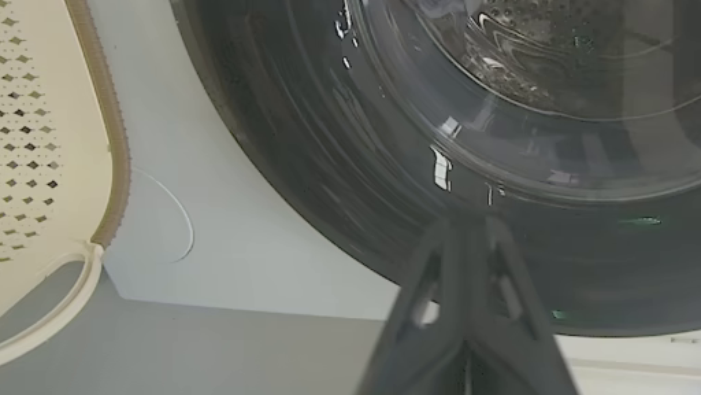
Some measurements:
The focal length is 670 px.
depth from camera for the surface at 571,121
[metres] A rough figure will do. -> I'd estimate 0.40 metres.
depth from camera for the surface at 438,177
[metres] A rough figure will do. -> I'd estimate 0.42 metres.
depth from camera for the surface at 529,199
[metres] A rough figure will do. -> I'd estimate 0.42 metres.
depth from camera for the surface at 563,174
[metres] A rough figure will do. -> I'd estimate 0.41 metres.
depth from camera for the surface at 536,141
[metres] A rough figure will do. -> I'd estimate 0.41 metres.
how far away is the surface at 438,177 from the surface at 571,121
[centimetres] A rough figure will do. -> It comes to 9 centimetres.
